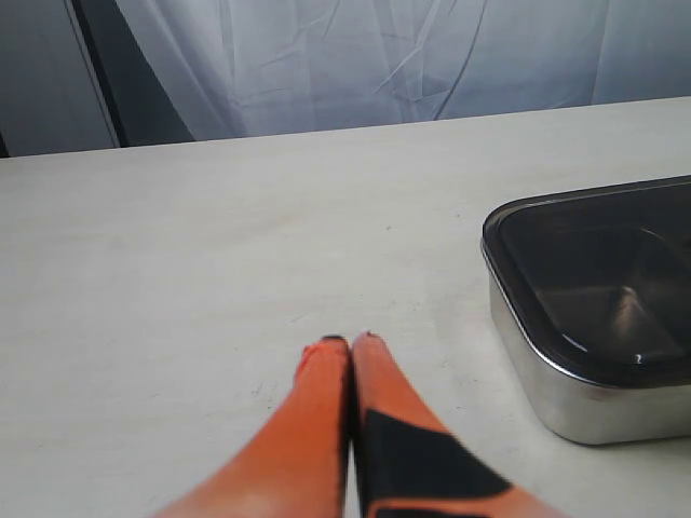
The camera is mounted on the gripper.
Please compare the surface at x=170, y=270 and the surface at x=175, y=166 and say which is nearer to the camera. The surface at x=170, y=270 is nearer the lens.
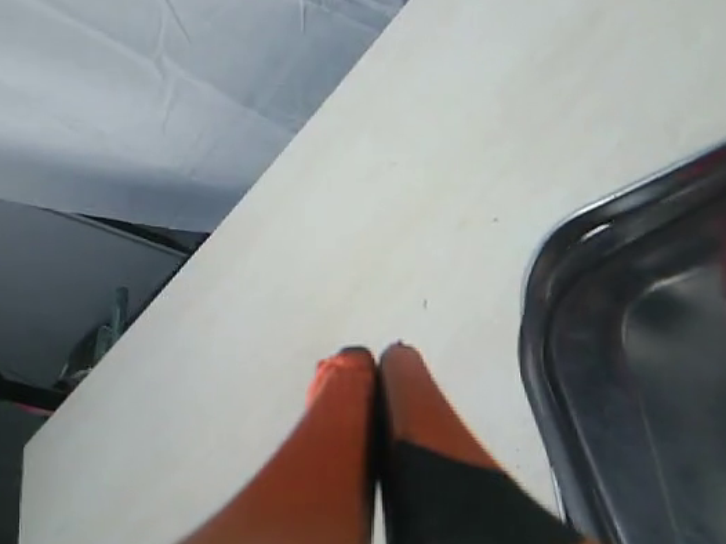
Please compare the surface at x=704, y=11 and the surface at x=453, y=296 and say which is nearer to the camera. The surface at x=704, y=11 is nearer the lens.
